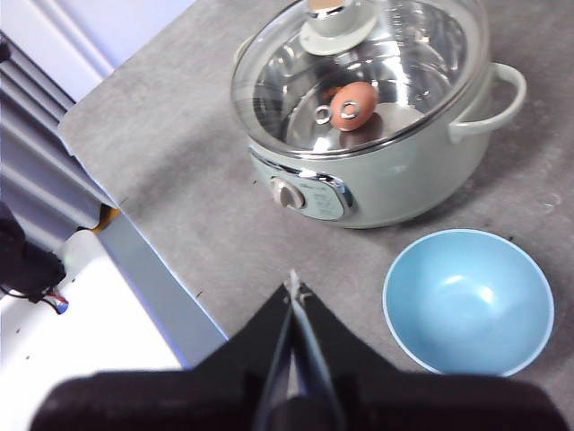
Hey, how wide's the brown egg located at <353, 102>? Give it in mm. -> I'd put it at 42 mm.
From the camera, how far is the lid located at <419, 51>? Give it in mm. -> Around 421 mm.
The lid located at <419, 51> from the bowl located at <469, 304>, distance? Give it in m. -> Roughly 0.257 m in a straight line.
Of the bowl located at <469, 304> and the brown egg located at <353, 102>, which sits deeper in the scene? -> It would be the brown egg.
